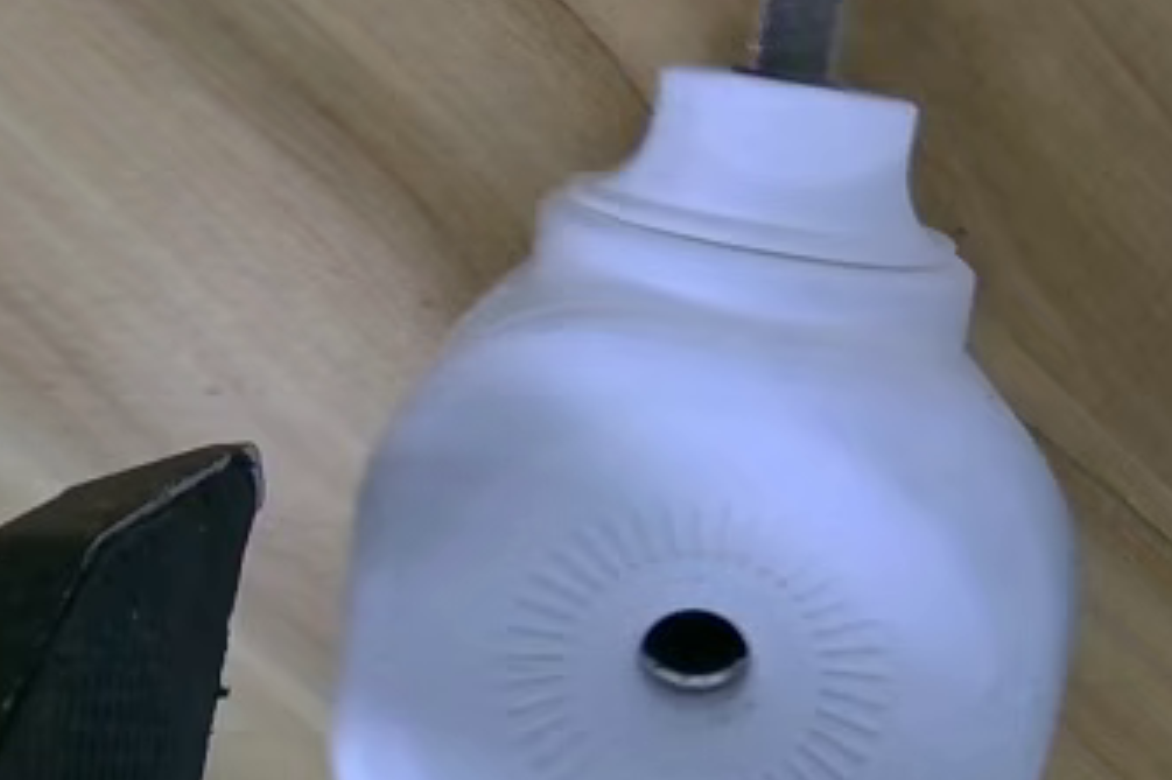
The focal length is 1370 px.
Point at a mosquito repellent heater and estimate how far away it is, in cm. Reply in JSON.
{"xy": [708, 676], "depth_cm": 9.5}
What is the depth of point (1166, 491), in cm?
13.4
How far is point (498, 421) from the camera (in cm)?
9.1
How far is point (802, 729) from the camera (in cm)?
9.3
